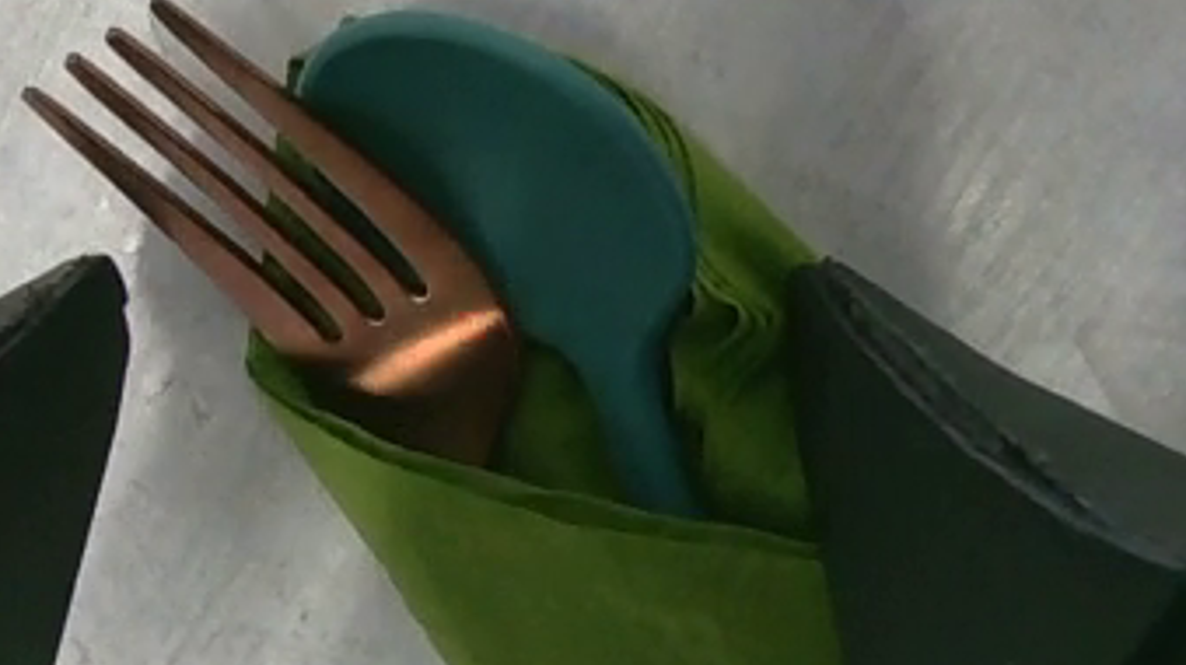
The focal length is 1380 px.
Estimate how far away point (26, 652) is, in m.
0.121
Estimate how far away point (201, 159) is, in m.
0.149
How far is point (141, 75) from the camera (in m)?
0.152
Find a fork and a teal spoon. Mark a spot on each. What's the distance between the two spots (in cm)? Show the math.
Fork: at (411, 351), depth ≈ 14.3 cm
Teal spoon: at (533, 166), depth ≈ 13.6 cm
Difference in the image plane ≈ 2.3 cm
Depth difference = 14.3 − 13.6 = 0.7 cm
Distance = √(difference in the image plane² + depth difference²) = √(2.3² + 0.7²) = 2.4 cm
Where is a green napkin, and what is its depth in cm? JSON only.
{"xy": [641, 659], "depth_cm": 13.8}
